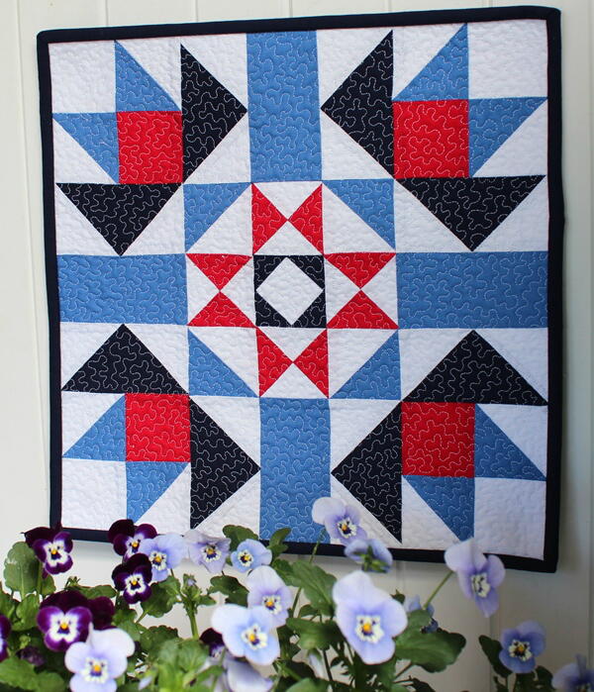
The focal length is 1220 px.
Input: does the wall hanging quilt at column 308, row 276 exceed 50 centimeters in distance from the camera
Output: yes
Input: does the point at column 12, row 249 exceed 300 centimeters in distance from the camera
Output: no
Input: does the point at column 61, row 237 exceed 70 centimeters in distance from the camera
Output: yes
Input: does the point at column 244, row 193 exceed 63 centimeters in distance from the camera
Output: yes
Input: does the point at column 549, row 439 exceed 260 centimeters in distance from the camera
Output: no
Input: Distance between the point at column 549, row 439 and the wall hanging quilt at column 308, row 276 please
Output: about 267 millimeters
